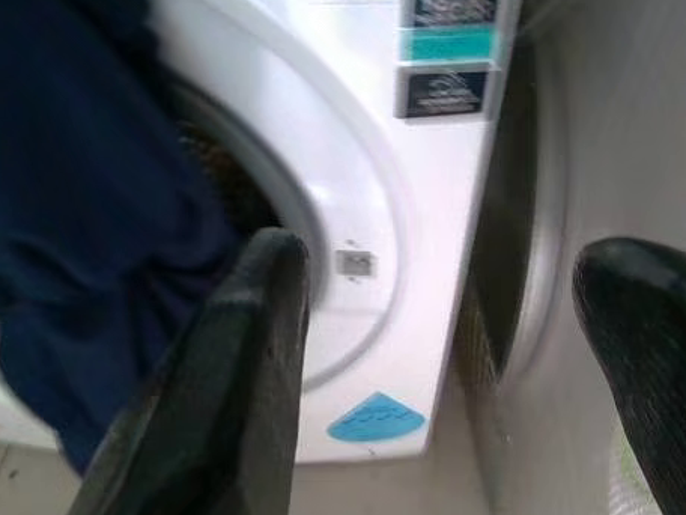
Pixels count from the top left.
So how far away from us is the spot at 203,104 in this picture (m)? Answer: 0.336 metres
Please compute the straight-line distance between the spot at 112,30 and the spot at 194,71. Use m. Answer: 0.050 metres
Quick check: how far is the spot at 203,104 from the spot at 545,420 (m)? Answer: 0.406 metres
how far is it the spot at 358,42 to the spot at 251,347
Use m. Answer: 0.249 metres
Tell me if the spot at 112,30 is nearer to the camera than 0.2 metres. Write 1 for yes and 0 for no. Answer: 0
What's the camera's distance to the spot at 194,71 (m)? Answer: 0.317 metres
